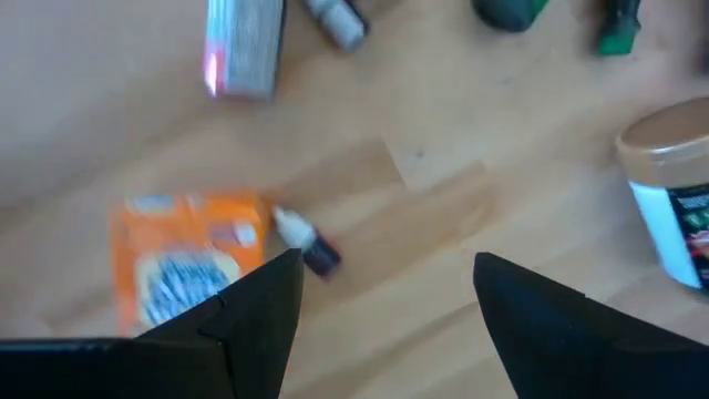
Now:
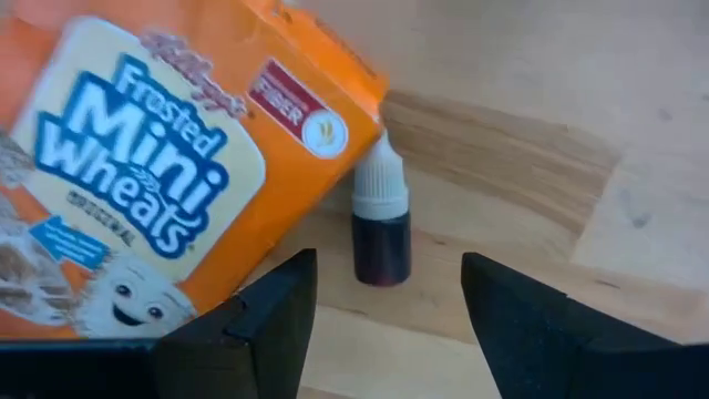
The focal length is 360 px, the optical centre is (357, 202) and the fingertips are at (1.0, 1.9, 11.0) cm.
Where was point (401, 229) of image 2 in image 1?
[319, 243]
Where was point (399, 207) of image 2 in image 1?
[311, 238]
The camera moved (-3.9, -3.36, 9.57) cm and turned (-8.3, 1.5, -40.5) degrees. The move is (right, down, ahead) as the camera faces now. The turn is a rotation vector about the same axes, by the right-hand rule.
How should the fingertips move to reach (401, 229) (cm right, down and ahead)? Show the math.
Match in image 1: (319, 243)
Lens distortion: small
Corrected for the turn = (319, 243) rotated by (8.3, -1.5, 40.5) degrees = (310, 157)
Disparity in x = 310 - 401 = -91 px
Pixels from centre = 310 - 357 = -47 px
Depth = (focal length * move right - pixels from centre * move ahead) / disparity = (360 * (-3.9) - (-47) * 9.57) / (-91) = (-1404 - (-449.79)) / (-91) = -954.21 / (-91) = 10.5 cm
Right of the camera = (x - centre x) * depth / focal length = (401 - 357) * 10.5 / 360 = 1.3 cm
Down from the camera = (y - centre y) * depth / focal length = (229 - 202) * 10.5 / 360 = 0.8 cm
Offset = (right, down, depth) - fingertips = (1.3, 0.8, 10.5) - (1.0, 1.9, 11.0) = (0.3, -1.1, -0.5) cm
Between the fingers? maybe
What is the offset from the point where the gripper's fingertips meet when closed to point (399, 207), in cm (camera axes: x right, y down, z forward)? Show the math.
Match in image 1: (311, 238)
Lens distortion: small
Corrected for the turn = (311, 238) rotated by (8.3, -1.5, 40.5) degrees = (307, 148)
Disparity in x = 307 - 399 = -92 px
Pixels from centre = 307 - 357 = -50 px
Depth = (focal length * move right - pixels from centre * move ahead) / disparity = (360 * (-3.9) - (-50) * 9.57) / (-92) = (-1404 - (-478.5)) / (-92) = -925.5 / (-92) = 10.1 cm
Right of the camera = (x - centre x) * depth / focal length = (399 - 357) * 10.1 / 360 = 1.2 cm
Down from the camera = (y - centre y) * depth / focal length = (207 - 202) * 10.1 / 360 = 0.1 cm
Offset = (right, down, depth) - fingertips = (1.2, 0.1, 10.1) - (1.0, 1.9, 11.0) = (0.2, -1.8, -0.9) cm
Between the fingers? no
